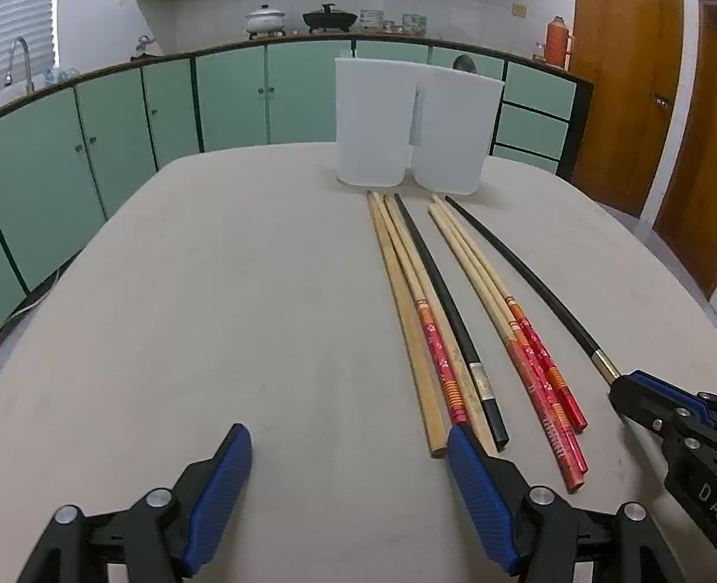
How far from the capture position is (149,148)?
56.41 inches

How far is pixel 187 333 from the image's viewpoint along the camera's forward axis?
0.538ft

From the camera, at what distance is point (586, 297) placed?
210 millimetres

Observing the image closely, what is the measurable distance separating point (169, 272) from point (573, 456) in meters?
0.248

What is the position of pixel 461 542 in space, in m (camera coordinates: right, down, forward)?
(0.036, 0.084, 0.092)

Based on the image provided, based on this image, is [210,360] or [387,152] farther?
[387,152]

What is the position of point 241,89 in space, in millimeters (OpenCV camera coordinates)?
(-636, -1154, 1636)

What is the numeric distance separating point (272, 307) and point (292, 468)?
0.301ft

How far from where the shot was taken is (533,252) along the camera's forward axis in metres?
0.251

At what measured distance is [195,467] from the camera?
0.272 ft

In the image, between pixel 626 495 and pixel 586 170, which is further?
pixel 586 170

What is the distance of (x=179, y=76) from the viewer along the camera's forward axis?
148.8cm

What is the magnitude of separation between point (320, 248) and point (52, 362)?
0.188 meters

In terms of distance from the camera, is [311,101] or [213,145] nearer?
[311,101]

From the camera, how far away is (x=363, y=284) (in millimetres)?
201

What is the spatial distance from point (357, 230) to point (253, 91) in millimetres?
1846

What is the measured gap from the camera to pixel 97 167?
110.1cm

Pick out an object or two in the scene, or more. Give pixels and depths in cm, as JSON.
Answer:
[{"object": "black chopstick", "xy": [525, 272], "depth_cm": 22.0}, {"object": "beige table", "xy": [179, 319], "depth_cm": 17.3}]
